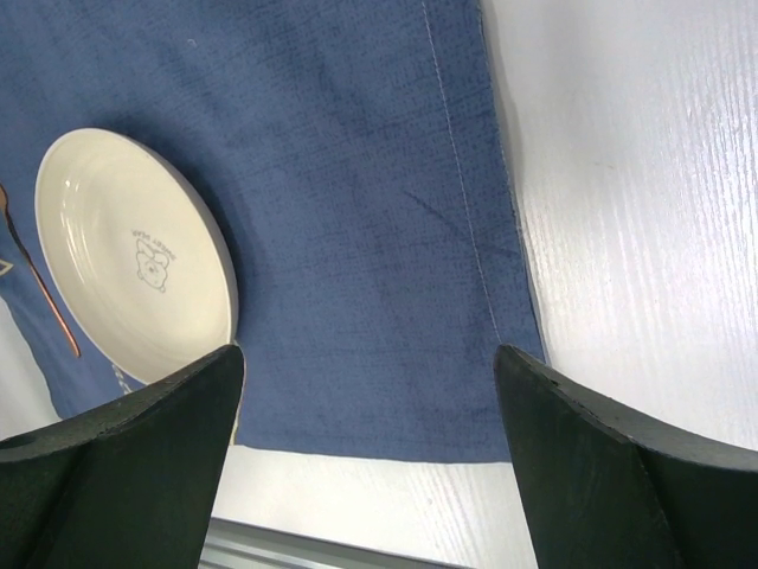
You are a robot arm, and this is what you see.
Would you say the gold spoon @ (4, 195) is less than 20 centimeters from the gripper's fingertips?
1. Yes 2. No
2
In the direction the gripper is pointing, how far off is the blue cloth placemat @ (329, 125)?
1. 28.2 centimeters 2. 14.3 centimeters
2
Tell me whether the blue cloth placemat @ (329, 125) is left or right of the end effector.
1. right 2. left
2
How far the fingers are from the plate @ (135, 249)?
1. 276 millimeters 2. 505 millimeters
1
